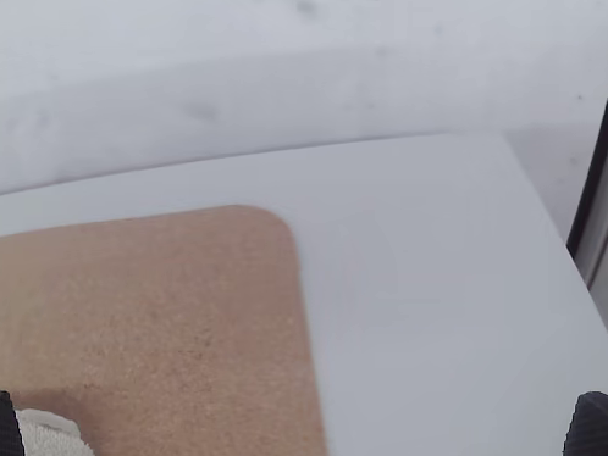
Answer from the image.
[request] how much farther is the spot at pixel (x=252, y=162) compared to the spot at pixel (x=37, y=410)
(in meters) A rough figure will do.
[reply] About 0.18 m
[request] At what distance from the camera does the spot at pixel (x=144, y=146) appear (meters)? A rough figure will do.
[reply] About 0.80 m
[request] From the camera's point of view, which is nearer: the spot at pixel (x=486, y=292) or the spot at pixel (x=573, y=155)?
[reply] The spot at pixel (x=486, y=292)
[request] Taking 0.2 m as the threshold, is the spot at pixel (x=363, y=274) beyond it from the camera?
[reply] Yes
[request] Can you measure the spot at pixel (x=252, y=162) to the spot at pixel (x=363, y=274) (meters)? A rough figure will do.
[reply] About 0.14 m
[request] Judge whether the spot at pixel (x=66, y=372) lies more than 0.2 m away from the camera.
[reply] Yes
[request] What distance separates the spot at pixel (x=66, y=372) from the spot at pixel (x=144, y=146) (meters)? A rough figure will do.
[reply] About 0.47 m
